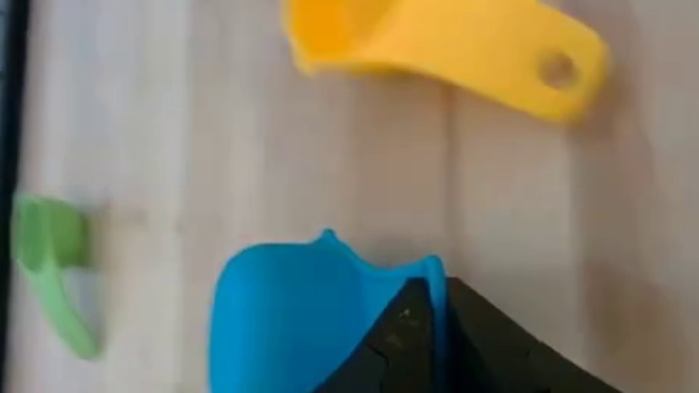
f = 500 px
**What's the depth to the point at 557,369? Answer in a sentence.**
From the viewpoint of this photo, the point at 557,369 is 0.063 metres away.

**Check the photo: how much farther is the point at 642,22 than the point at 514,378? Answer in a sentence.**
The range offset of the point at 642,22 beyond the point at 514,378 is 0.092 metres.

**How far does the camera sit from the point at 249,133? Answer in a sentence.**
Relative to the camera, the point at 249,133 sits at a depth of 0.280 metres.

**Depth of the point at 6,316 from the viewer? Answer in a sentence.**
The range from the camera to the point at 6,316 is 0.494 metres.

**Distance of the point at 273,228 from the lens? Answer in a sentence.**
The camera is separated from the point at 273,228 by 0.257 metres.

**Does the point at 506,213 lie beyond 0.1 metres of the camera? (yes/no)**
Yes

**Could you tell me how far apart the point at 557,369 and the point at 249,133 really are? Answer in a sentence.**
In the real scene, the point at 557,369 and the point at 249,133 are separated by 0.239 metres, point to point.

